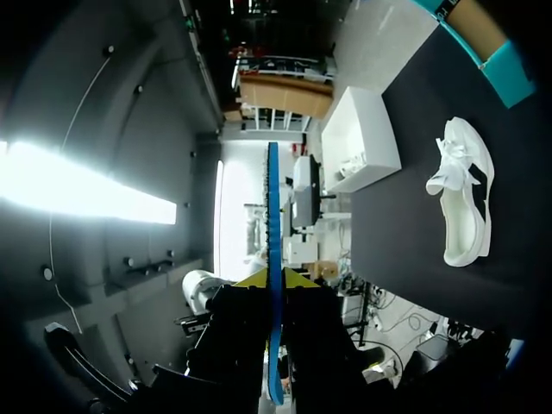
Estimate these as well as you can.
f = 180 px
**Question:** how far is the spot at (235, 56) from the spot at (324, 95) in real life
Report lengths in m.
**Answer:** 1.854m

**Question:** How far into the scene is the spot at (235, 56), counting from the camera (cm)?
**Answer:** 244.4cm

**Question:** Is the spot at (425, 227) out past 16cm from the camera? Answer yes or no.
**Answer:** yes

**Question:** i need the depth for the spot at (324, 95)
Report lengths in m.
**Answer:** 3.000m

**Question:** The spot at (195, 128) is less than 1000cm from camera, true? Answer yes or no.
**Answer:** yes

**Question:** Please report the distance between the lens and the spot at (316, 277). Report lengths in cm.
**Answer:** 294.3cm

